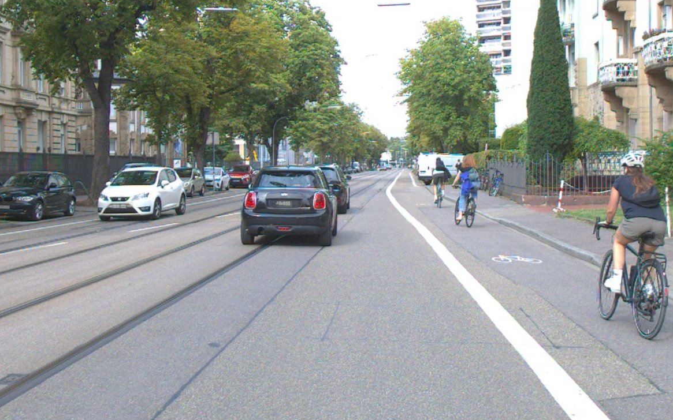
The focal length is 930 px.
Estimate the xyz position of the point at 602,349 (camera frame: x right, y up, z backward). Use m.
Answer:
(2.27, -1.14, -8.05)

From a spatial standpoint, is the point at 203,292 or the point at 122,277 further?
the point at 122,277

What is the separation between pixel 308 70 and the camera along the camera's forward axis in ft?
261

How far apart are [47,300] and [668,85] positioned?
28.3 meters

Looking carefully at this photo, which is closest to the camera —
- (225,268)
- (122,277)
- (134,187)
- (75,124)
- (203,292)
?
(203,292)

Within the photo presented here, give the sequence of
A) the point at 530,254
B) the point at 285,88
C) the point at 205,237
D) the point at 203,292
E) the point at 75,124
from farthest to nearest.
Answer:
1. the point at 285,88
2. the point at 75,124
3. the point at 205,237
4. the point at 530,254
5. the point at 203,292

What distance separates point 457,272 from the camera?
43.7 feet

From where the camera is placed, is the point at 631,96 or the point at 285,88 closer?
the point at 631,96

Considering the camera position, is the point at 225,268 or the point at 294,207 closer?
the point at 225,268

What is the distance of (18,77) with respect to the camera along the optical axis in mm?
52264

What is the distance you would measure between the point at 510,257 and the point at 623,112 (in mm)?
28140

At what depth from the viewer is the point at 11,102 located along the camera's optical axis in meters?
51.4

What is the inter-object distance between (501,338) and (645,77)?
32702 millimetres

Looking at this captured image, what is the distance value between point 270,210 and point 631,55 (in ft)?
92.2

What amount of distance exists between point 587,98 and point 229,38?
20.0 m

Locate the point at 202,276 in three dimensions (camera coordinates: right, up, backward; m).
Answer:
(-1.79, -0.83, -12.46)

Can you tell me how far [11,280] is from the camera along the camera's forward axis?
1216cm

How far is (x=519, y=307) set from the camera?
10.3 metres

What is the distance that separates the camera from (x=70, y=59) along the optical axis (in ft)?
112

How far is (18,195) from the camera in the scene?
91.9 ft

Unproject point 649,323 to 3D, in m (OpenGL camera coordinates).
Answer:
(2.87, -0.99, -8.62)

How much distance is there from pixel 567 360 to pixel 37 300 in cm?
588

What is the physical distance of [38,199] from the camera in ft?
93.4
